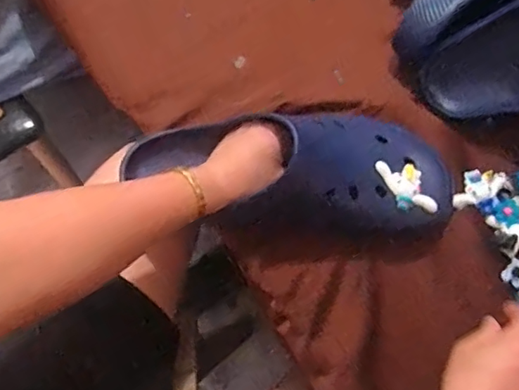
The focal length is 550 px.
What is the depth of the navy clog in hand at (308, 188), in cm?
50.4
